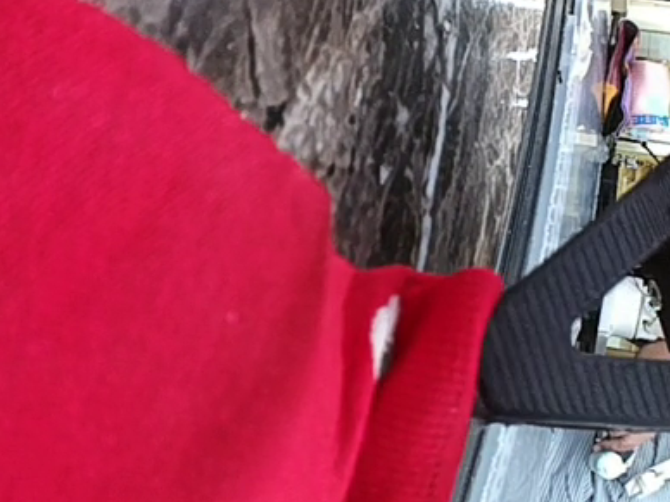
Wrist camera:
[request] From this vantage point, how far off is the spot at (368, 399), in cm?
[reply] 7.8 cm
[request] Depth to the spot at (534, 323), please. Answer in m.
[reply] 0.087 m
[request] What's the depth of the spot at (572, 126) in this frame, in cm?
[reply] 31.1 cm
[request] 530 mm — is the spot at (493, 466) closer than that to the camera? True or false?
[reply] true
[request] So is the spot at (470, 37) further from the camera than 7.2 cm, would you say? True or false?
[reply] true
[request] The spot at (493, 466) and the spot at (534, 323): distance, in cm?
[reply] 15.5 cm
